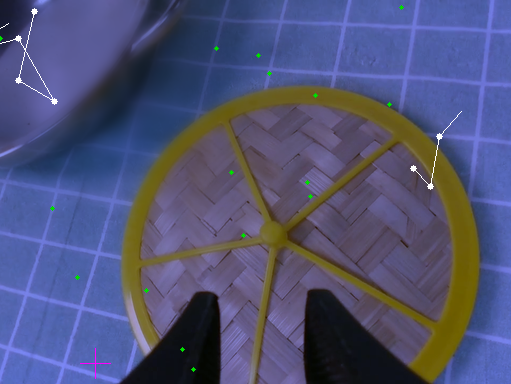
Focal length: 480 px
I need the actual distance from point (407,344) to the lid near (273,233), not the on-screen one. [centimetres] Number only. 8.9
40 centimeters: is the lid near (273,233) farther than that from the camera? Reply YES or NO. NO
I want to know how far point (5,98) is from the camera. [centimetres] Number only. 37.1
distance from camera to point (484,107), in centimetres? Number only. 30.0
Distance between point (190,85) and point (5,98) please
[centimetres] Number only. 15.0
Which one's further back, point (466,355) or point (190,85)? point (190,85)
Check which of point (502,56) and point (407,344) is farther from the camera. point (502,56)
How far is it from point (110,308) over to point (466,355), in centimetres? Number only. 21.2
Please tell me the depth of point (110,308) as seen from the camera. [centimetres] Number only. 31.0
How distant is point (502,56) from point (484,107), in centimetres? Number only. 3.6
